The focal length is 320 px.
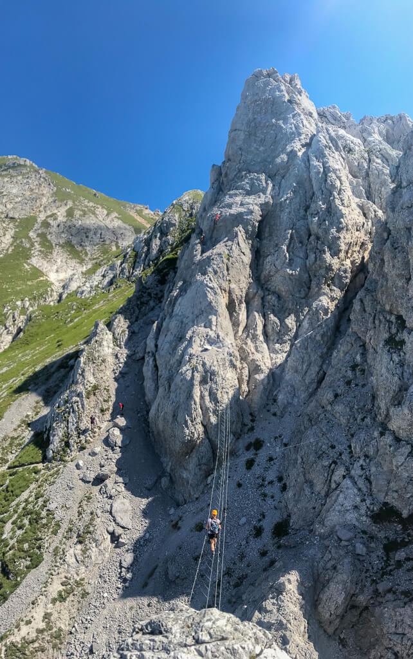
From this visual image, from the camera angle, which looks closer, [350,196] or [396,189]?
[396,189]

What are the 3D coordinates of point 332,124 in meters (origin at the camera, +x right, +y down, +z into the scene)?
(29.42, -47.94, 75.19)

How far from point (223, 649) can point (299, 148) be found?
65.2m

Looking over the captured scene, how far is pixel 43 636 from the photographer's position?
27453 millimetres

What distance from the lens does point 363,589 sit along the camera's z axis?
2300 centimetres

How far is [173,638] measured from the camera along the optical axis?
61.1 feet

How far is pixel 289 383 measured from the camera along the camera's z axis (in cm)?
4009

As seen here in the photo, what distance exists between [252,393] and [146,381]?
1606 centimetres

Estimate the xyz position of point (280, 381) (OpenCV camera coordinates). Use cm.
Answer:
(957, 667, 4138)

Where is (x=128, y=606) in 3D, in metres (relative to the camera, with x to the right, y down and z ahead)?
(-6.92, 24.51, 28.44)

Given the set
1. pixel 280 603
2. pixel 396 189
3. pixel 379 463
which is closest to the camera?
pixel 280 603

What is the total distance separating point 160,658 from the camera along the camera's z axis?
675 inches

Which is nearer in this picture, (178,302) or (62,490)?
(62,490)

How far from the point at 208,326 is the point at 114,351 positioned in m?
18.6

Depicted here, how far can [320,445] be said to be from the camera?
102ft

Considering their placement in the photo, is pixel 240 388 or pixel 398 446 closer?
pixel 398 446

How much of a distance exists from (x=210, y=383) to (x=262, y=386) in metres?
7.02

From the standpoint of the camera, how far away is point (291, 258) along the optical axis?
48.4 meters

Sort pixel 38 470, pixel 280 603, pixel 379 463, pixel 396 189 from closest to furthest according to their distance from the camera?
pixel 280 603 → pixel 379 463 → pixel 396 189 → pixel 38 470

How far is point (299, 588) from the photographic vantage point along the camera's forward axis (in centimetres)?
2369

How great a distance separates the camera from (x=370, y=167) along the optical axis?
5784cm

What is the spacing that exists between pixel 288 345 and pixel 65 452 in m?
33.2

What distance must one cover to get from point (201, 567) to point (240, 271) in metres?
36.2
